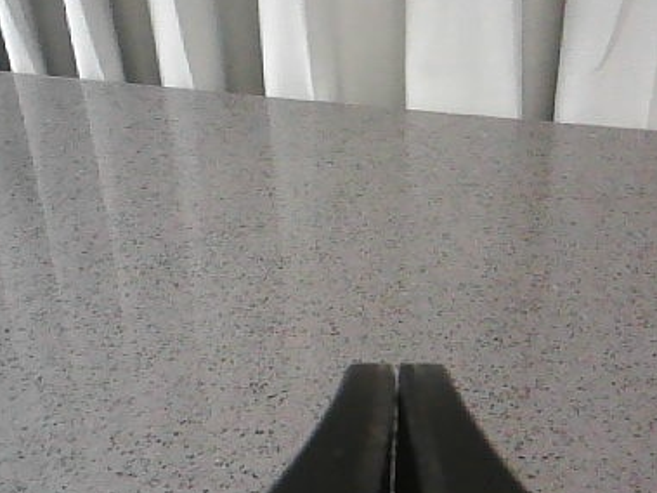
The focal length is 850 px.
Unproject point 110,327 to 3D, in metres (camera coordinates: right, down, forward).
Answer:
(-0.127, 0.047, 0.514)

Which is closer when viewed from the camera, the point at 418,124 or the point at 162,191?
the point at 162,191

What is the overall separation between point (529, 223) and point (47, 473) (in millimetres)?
342

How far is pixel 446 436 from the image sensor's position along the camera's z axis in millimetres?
92

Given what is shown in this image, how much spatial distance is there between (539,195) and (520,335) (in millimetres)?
169

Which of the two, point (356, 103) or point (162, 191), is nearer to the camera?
point (162, 191)

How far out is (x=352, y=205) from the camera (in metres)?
0.620

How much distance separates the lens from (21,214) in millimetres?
634

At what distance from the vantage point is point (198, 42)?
0.806m

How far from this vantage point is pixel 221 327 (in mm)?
508

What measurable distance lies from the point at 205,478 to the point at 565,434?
175 millimetres

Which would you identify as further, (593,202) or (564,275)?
(593,202)

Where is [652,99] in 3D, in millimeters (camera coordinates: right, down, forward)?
(267, -120, 684)

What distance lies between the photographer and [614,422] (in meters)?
0.421

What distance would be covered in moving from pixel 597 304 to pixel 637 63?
0.263 m

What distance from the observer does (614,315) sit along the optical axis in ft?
1.621

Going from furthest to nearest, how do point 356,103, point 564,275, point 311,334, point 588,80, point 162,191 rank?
point 356,103 → point 588,80 → point 162,191 → point 564,275 → point 311,334

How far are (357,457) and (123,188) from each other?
597mm

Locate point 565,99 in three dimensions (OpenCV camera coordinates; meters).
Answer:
(0.203, -0.125, 0.715)

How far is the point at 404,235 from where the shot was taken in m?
0.582

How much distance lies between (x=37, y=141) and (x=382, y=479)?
2.327ft

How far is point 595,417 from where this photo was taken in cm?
42.6

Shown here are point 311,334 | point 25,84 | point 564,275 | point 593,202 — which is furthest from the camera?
point 25,84
